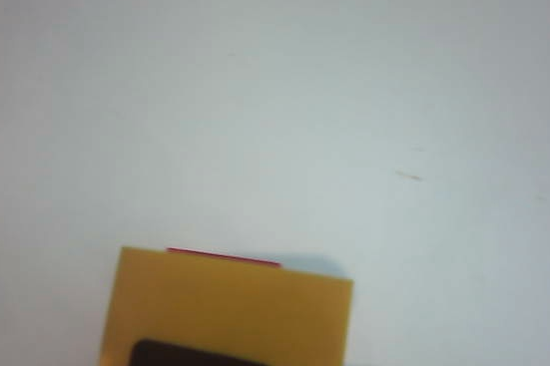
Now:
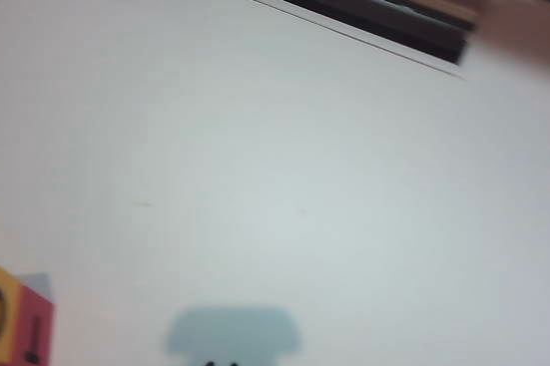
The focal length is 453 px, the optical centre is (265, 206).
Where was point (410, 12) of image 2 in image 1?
out of view
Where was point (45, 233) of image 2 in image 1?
[270, 180]
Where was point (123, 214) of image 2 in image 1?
[375, 179]
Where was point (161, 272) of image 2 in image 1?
[423, 275]
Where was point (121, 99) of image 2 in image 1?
[387, 19]
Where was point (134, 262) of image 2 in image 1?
[385, 250]
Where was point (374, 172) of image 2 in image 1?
out of view
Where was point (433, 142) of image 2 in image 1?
out of view
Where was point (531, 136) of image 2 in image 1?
out of view
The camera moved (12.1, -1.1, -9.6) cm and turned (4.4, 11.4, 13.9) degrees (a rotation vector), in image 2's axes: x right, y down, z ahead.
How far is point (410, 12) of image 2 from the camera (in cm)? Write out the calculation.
Same point in image 1: out of view, so can't triangulate
Estimated depth ≈ 47.4 cm
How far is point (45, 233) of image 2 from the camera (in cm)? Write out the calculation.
Same point in image 1: (270, 180)
Lens distortion: small
Corrected for the turn = (270, 180) rotated by (-4.4, -11.4, -13.9) degrees = (177, 225)
Parallax in x = 177 - 45 = 132 px
Pixels from centre = 177 - 265 = -88 px
Depth = (focal length · move right - pixels from centre · move ahead) / parallax = (453 · 12.1 - (-88) · (-9.6)) / 132 = (5481.3 - 844.8) / 132 = 4636.5 / 132 = 35.1 cm
